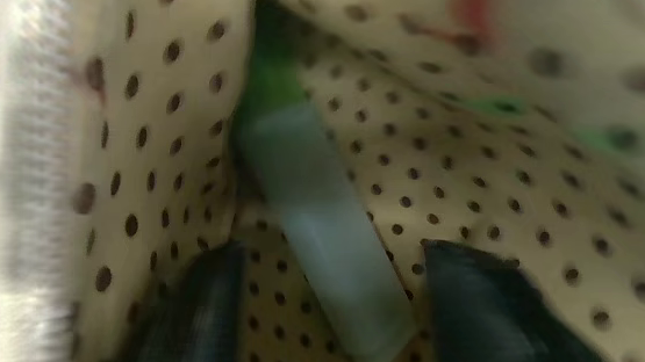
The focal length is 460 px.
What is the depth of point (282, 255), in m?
0.132
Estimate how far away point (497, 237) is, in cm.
12.0
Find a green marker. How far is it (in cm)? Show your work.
Location: (320, 248)
Edges: (271, 208), (346, 175)
Size in pixels = √((346 - 271)² + (208 - 175)²) = 82 px
Actual size ≈ 2.3 cm
Distance = focal length × actual size / size in pixels = 460 × 2.3 / 82 = 12.9 cm
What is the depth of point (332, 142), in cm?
12.7
